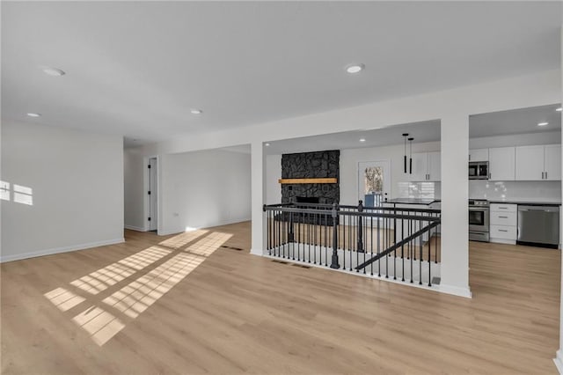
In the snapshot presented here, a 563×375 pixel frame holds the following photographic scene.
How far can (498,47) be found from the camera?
219cm

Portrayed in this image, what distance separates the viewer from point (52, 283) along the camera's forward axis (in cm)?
356

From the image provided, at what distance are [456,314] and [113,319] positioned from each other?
11.0 feet

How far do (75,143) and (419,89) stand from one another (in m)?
6.16

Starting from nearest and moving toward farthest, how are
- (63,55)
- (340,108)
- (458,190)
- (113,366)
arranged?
1. (113,366)
2. (63,55)
3. (458,190)
4. (340,108)

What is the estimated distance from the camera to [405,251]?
203 inches

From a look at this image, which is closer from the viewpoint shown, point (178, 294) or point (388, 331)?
point (388, 331)

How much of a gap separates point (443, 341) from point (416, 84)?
2537mm

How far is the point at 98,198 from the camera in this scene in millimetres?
5699

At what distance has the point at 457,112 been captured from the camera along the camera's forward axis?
3102 millimetres

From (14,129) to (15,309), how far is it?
3.43 metres

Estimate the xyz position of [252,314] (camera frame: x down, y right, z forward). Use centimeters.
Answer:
(127, -29, 267)

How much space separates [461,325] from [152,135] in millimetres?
6201

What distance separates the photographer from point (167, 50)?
2.21 m

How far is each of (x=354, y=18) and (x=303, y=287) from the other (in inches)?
113

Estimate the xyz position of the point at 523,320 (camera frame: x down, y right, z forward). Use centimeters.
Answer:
(125, 228, 252)

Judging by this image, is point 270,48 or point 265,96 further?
point 265,96

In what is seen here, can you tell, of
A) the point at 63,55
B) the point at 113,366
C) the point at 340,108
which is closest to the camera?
the point at 113,366

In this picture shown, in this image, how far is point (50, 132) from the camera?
5020 millimetres

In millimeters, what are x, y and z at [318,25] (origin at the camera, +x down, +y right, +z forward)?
(-1145, 265, 1897)

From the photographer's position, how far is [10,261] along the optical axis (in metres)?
4.54

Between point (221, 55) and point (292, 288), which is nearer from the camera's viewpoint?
point (221, 55)

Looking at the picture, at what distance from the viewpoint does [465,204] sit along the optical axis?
3.05 meters
